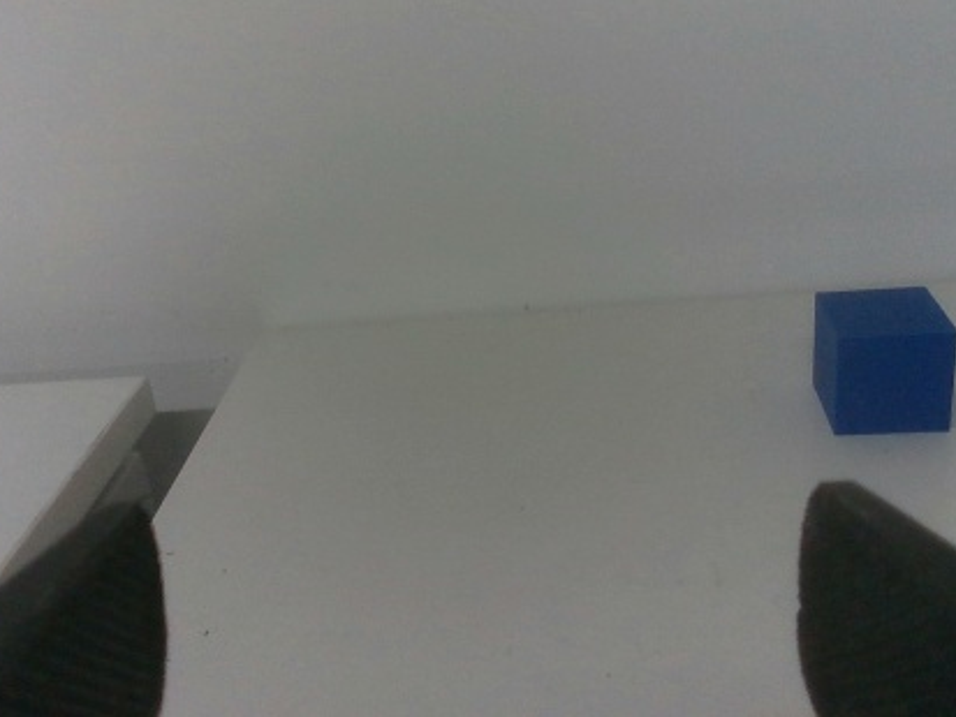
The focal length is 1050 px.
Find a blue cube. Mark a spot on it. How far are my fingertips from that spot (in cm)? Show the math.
Where the fingertips would meet: pixel (490, 557), depth ~ 11.9 cm
Blue cube: pixel (887, 331), depth ~ 46.7 cm
Ahead = object depth - fingertip depth = 46.7 - 11.9 = 34.8 cm
Right of the fingertips ~ 18.7 cm
Down from the fingertips ~ -1.7 cm
Total distance = sqrt(ahead**2 + right**2 + down**2) = sqrt(34.8**2 + 18.7**2 + (-1.7)**2) = 39.5 cm
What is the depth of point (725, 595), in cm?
39.7
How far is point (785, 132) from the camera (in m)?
0.593
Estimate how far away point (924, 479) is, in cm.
44.7
